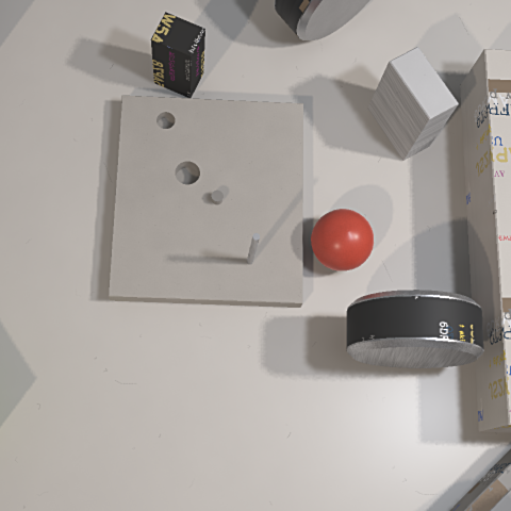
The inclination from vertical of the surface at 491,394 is 0 degrees.
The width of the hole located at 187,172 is 2 cm.
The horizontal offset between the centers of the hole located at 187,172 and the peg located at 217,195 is 3 cm.
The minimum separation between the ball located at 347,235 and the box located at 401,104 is 6 cm.
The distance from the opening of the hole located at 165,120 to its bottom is 1 cm.
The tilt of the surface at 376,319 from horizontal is 46 degrees.
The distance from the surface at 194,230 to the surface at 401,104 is 17 cm.
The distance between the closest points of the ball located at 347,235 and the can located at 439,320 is 3 cm.
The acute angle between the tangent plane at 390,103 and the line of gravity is 0 degrees.
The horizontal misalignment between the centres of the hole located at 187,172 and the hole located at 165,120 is 4 cm.
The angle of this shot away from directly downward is 17 degrees.
